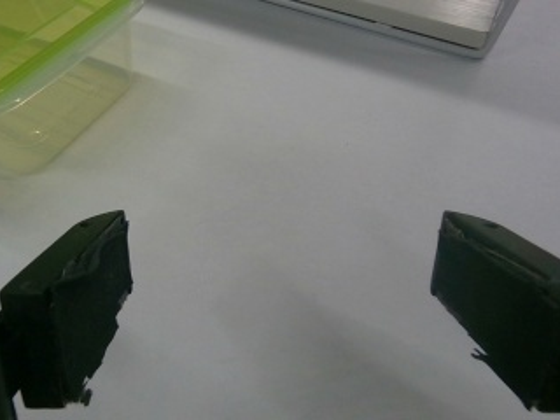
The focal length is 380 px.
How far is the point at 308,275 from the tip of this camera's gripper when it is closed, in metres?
0.047

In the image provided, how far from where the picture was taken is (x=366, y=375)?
0.135m

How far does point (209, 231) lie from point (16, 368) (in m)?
0.103

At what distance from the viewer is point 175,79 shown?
21.2cm

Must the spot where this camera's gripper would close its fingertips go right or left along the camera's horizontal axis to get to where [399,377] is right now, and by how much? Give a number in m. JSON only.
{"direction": "right", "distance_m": 0.042}

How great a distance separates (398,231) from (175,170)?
10.4cm

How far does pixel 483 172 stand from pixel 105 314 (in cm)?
18.0

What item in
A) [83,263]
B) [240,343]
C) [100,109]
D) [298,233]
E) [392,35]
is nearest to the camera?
[83,263]

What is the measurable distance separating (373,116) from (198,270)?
0.124 meters

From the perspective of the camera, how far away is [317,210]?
17.1 centimetres

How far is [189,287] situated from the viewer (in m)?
0.147

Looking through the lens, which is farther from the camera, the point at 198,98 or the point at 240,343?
the point at 198,98

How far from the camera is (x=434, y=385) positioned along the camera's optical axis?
136 millimetres

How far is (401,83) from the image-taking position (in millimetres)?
222

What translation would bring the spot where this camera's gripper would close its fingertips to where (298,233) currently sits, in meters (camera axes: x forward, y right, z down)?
(0.051, 0.008, 0.004)

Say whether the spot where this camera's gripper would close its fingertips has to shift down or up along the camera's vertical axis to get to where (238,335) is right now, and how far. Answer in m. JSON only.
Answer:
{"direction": "down", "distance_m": 0.039}

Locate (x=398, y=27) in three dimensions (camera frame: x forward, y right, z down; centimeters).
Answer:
(23.9, 7.2, -11.2)

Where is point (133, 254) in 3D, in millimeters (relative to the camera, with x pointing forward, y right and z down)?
(152, -60, 18)

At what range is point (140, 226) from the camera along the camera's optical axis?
0.522 feet

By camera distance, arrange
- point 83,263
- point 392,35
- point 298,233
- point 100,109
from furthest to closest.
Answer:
point 392,35 → point 100,109 → point 298,233 → point 83,263

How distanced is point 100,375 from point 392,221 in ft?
0.429

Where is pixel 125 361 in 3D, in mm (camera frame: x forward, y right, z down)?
(130, -55, 53)

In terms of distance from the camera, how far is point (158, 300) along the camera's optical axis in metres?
0.142

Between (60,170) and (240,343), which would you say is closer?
(240,343)

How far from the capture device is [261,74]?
21.9 centimetres

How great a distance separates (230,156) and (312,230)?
2.15 inches

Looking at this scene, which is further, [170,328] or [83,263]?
[170,328]
